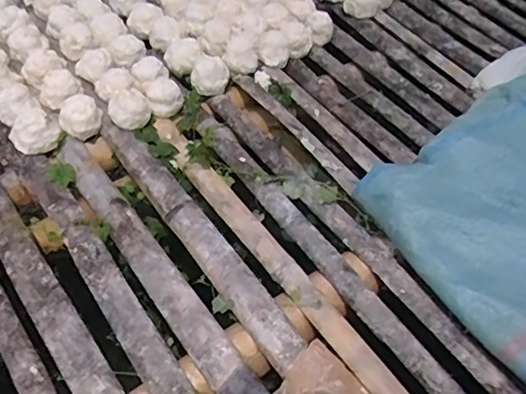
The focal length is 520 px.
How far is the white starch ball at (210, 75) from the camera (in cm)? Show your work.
Edge pixels: (206, 54), (206, 96)
True span ≈ 8.0 cm
Span in the image = 96 − 54 = 42 px
Depth = focal length × true span / span in the image = 520 × 8.0 / 42 = 99.0 cm
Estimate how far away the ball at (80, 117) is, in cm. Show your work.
Edge pixels: (80, 93), (81, 140)
True span ≈ 8.3 cm
Span in the image = √((81 − 80)² + (140 − 93)²) = 47 px
Depth = focal length × true span / span in the image = 520 × 8.3 / 47 = 91.8 cm
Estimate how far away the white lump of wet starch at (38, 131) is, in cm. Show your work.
Edge pixels: (9, 133), (62, 132)
True span ≈ 9.1 cm
Span in the image = √((62 − 9)² + (133 − 132)²) = 53 px
Depth = focal length × true span / span in the image = 520 × 9.1 / 53 = 89.3 cm
